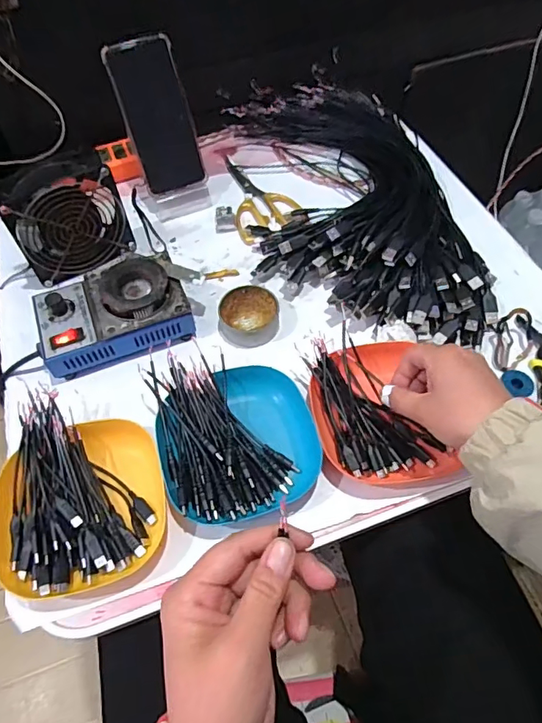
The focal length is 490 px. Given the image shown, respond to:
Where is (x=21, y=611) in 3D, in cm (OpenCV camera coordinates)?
(-19.7, 19.7, 38.5)

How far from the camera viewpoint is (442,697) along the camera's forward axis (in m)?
0.395

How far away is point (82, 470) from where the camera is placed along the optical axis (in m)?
0.425

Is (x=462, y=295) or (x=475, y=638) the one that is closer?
(x=475, y=638)

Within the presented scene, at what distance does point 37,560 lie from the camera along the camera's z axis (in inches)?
14.99

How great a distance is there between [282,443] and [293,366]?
0.298 ft

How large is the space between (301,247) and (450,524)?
318 millimetres

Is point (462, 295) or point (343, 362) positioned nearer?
point (343, 362)

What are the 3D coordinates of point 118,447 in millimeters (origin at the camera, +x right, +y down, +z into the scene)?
(-143, 81, 458)

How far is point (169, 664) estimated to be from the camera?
0.252 metres

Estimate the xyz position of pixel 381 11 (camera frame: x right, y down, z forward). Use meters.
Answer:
(0.175, -0.554, 0.773)

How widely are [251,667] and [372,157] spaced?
2.009 ft

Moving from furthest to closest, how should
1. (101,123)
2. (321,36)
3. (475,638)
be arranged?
(321,36)
(101,123)
(475,638)

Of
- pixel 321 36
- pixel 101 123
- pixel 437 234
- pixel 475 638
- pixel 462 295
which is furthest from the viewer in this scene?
pixel 321 36

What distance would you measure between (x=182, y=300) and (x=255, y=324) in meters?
0.084

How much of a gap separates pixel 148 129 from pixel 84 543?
1.536 feet

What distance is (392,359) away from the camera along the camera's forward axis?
1.560 ft

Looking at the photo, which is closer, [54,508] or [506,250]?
[54,508]

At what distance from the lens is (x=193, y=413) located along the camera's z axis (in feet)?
1.458

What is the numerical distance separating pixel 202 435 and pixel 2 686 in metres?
0.703

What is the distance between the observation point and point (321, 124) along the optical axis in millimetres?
693

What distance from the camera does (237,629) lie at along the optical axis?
24.5 cm

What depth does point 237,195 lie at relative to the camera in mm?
648
